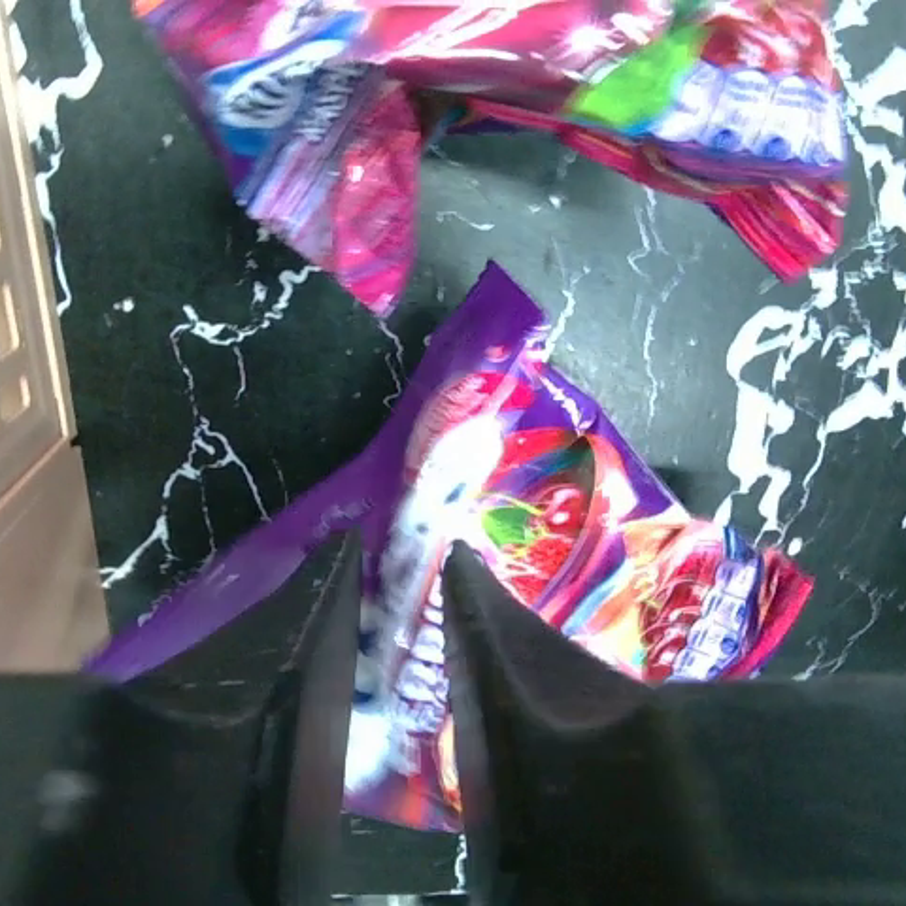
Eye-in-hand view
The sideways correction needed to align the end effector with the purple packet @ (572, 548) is 0.04 meters right.
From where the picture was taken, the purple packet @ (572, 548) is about 0.16 meters away.
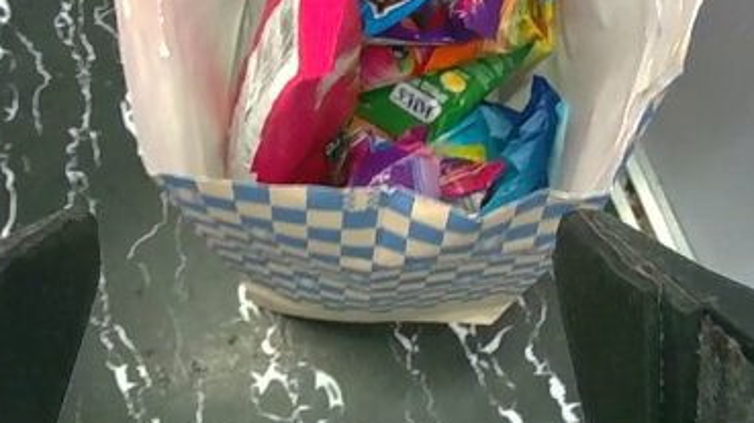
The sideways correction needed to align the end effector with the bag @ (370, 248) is 0.01 meters right.
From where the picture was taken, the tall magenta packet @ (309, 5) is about 0.29 meters away.
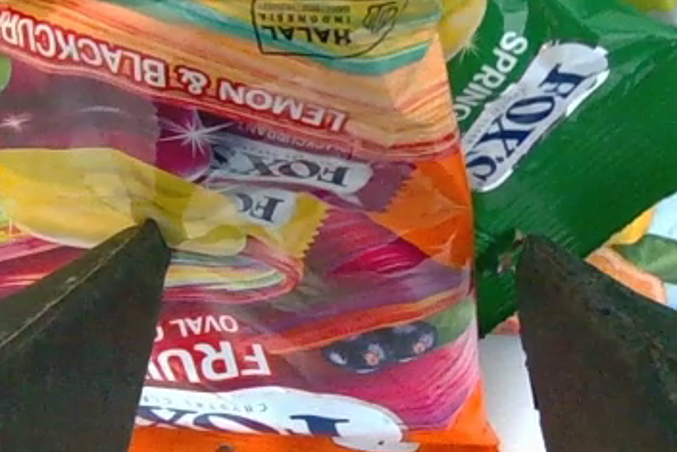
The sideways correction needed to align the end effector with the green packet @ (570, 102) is 0.04 meters right.
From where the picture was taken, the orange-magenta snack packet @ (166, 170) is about 0.13 meters away.
